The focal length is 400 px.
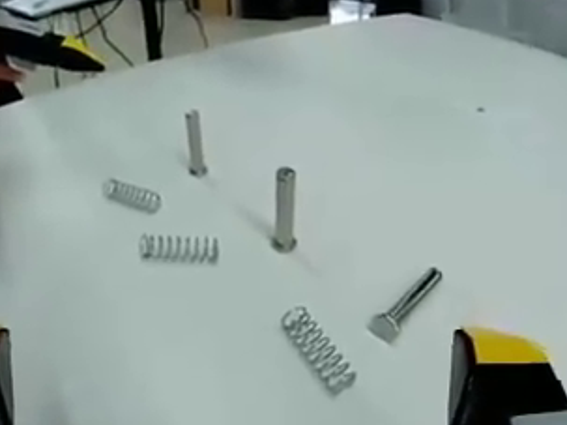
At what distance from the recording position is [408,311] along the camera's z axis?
21.6 cm

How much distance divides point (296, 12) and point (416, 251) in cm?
526.8

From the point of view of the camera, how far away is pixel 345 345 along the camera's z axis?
0.206m

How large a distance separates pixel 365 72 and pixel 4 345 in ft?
1.990

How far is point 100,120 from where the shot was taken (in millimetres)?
446

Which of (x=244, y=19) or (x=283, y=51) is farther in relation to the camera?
(x=244, y=19)

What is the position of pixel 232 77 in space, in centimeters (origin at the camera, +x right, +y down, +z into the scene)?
(-7.3, -20.3, 57.3)

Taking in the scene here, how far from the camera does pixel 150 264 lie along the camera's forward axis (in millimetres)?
252

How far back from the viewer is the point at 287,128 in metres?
0.423

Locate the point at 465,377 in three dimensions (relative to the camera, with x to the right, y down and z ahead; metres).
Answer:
(0.046, 0.041, 0.086)

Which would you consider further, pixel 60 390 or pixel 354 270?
pixel 354 270

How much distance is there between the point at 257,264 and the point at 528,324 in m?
0.182

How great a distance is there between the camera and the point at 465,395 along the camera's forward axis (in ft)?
0.267

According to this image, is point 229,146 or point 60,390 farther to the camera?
point 229,146

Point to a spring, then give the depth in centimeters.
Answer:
(315, 349), 20.4 centimeters

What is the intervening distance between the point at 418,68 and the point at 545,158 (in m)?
0.320

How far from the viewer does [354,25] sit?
93.4 centimetres

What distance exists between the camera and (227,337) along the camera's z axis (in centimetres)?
20.9
